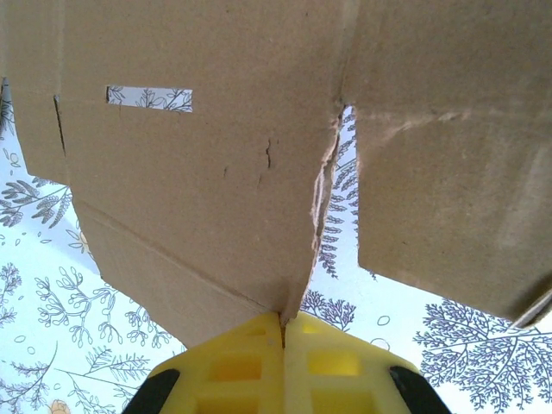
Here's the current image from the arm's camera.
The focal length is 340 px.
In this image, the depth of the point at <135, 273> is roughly 0.173 m.
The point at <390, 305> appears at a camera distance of 0.155 m.
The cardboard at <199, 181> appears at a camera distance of 0.125 m.
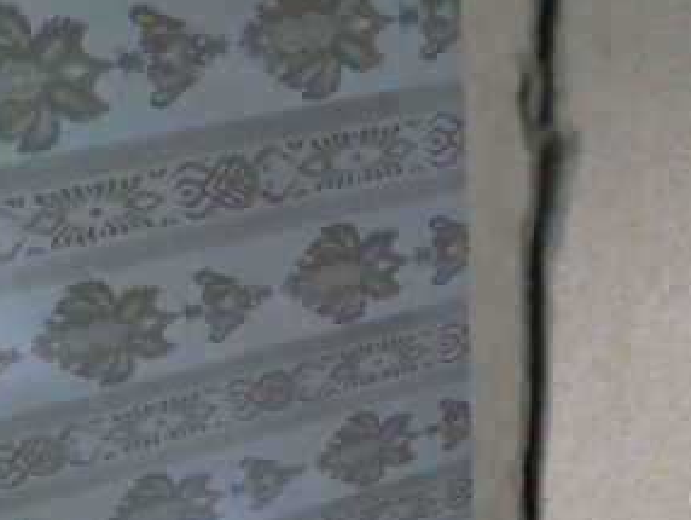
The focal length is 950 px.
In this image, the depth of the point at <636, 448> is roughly 0.105 m.
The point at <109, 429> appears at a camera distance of 0.558 m.
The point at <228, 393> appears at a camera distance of 0.570 m.
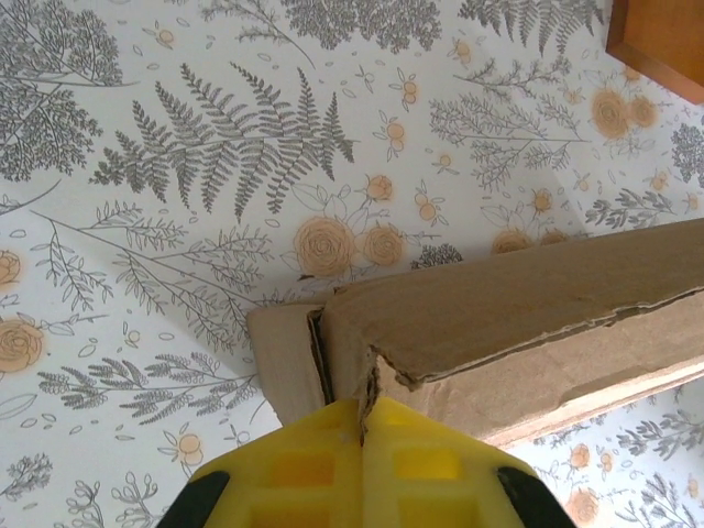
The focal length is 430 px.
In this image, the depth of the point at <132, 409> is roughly 0.231 m.
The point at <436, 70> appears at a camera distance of 0.320 m.
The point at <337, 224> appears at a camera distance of 0.281 m.
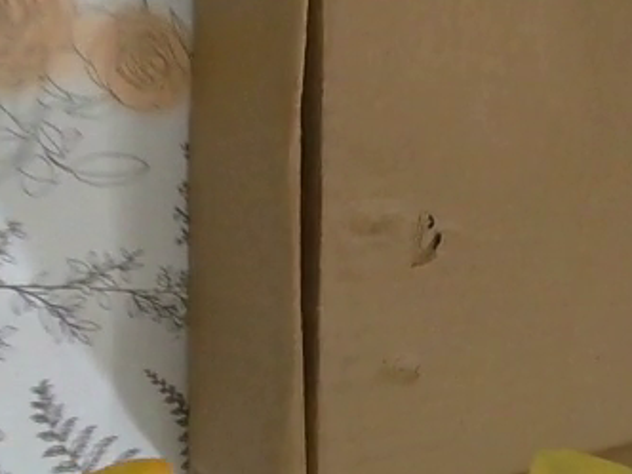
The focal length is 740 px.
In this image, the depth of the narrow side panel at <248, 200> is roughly 0.181 m.
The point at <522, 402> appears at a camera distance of 0.209 m.
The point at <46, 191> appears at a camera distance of 0.184 m.
